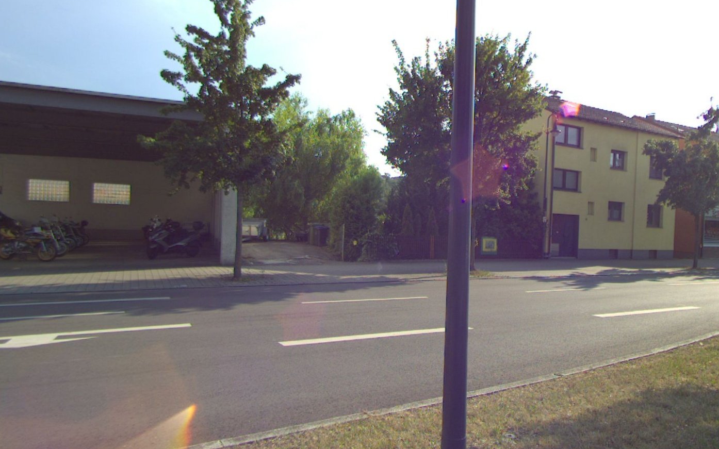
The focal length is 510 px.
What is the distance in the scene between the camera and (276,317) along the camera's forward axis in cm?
836

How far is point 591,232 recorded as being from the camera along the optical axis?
26063mm

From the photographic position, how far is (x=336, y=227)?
2363cm

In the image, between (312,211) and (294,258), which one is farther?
(312,211)

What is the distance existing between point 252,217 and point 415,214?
29.7ft

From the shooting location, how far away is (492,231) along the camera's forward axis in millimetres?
23460

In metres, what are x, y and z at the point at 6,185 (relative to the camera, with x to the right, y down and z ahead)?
(-20.58, -2.20, 32.49)

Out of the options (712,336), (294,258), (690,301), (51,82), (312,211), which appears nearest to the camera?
(712,336)

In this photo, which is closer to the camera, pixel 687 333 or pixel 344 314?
pixel 687 333

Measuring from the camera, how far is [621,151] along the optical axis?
27.1m

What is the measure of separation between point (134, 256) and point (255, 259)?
4.07m

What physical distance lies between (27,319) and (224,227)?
9.80 meters

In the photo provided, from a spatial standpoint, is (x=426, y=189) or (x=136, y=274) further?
(x=426, y=189)

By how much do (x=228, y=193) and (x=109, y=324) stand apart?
10.5 m

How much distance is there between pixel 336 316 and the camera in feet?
27.3

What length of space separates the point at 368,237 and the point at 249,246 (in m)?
4.98

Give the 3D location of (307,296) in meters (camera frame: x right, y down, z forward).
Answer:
(-1.07, 1.46, 10.94)

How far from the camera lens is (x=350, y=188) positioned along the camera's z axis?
23756 mm

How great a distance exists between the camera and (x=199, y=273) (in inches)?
571

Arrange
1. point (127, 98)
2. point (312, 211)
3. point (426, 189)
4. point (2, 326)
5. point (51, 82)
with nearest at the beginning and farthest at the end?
point (2, 326) → point (51, 82) → point (127, 98) → point (426, 189) → point (312, 211)

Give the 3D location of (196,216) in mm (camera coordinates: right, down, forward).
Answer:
(-10876, -527, 35847)

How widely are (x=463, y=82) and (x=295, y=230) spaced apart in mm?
25330

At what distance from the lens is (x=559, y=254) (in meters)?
24.9
